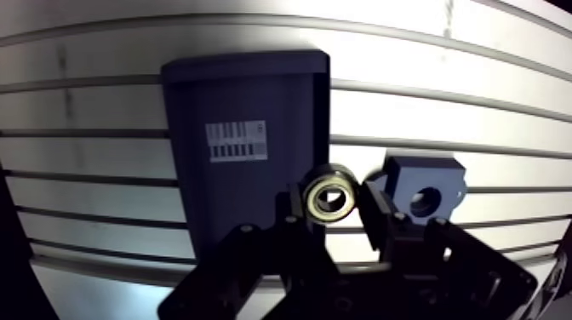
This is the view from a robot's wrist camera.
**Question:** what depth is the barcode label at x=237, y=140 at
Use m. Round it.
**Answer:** Depth: 0.28 m.

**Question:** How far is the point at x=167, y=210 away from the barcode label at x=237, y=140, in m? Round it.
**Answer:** They're about 0.11 m apart.

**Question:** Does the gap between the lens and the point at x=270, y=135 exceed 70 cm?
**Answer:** no

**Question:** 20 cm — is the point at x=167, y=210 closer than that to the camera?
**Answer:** no

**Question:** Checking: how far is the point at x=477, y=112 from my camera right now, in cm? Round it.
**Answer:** Maybe 28 cm.

